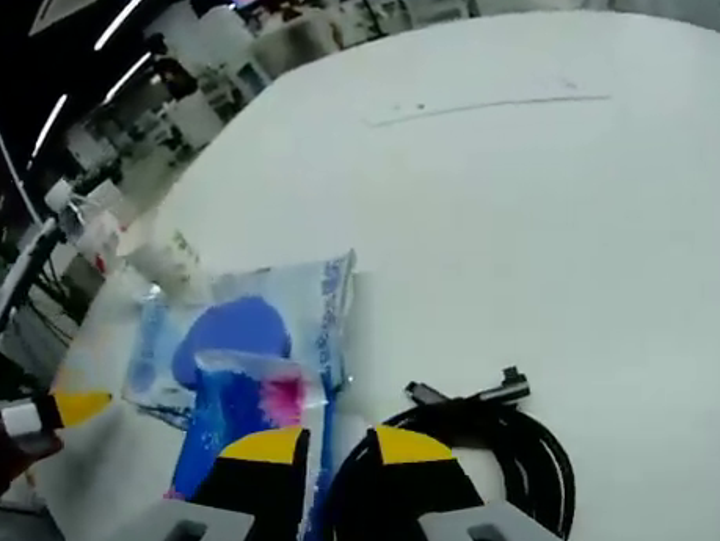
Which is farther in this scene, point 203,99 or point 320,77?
point 203,99

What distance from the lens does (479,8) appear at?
2015 mm

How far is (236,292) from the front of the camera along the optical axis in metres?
0.257

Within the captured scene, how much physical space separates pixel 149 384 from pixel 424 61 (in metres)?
0.624

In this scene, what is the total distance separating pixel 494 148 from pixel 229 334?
10.86 inches

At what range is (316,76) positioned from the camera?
28.31 inches

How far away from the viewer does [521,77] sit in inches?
13.76

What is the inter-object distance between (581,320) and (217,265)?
1.046 ft

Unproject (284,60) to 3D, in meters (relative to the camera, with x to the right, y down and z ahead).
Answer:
(-0.386, -1.153, 1.516)

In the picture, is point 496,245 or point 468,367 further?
point 496,245

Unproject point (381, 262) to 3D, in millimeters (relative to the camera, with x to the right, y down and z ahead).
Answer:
(16, -6, 237)

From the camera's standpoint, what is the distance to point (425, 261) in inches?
8.76

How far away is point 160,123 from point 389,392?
4365 millimetres

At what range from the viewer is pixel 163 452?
7.56 inches

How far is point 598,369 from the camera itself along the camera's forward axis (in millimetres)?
132

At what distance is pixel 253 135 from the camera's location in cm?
57.0

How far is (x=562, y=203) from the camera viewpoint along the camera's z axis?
0.206m

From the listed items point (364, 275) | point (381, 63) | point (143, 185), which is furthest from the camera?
point (143, 185)

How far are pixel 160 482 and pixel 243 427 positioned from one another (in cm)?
11.2

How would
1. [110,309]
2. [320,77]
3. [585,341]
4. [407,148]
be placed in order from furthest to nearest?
[320,77] > [110,309] > [407,148] > [585,341]

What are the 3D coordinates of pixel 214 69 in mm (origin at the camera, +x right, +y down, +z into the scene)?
(-1445, -2075, 2702)

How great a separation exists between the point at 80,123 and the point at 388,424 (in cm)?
577.7

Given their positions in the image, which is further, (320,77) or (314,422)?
(320,77)
